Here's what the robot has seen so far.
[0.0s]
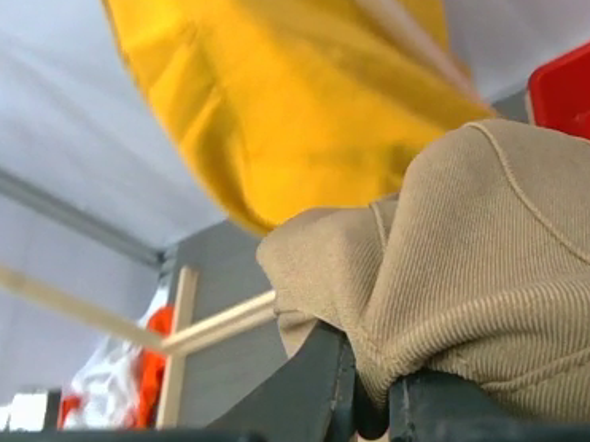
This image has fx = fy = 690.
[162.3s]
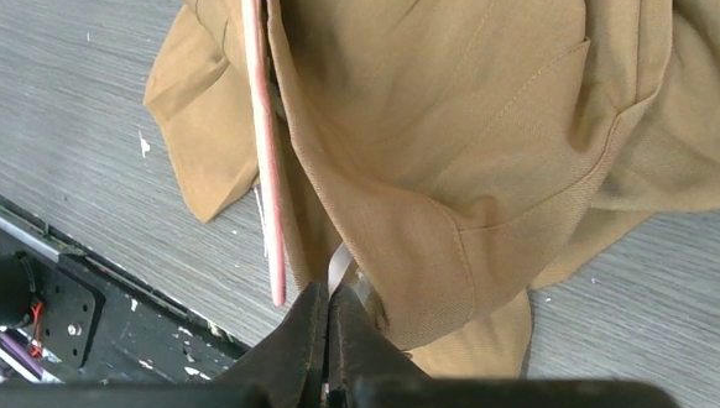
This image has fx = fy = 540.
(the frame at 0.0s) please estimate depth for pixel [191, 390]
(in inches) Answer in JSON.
{"estimate_in": 38.4}
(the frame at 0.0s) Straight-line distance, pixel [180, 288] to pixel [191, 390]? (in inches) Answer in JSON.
{"estimate_in": 6.5}
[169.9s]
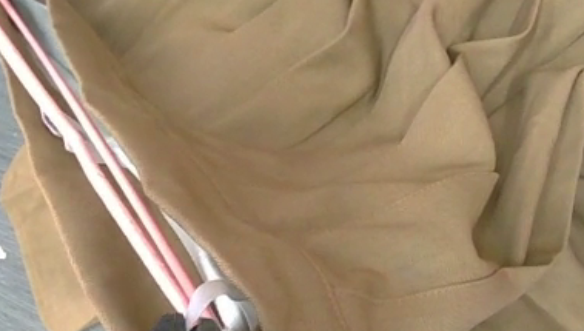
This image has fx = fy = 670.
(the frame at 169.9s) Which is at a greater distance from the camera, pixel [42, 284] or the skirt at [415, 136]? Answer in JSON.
{"estimate": "pixel [42, 284]"}
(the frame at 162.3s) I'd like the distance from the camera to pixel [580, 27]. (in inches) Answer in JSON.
{"estimate_in": 8.7}
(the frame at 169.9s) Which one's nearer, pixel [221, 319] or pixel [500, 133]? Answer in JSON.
{"estimate": "pixel [221, 319]"}
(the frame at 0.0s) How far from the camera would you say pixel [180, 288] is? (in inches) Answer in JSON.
{"estimate_in": 42.1}
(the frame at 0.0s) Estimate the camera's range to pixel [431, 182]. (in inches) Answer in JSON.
{"estimate_in": 4.7}
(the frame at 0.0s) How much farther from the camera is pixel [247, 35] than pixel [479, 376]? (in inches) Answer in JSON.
{"estimate_in": 10.8}
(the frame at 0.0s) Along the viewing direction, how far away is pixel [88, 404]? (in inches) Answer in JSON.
{"estimate_in": 40.3}
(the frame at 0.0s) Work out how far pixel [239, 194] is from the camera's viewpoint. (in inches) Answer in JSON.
{"estimate_in": 17.0}
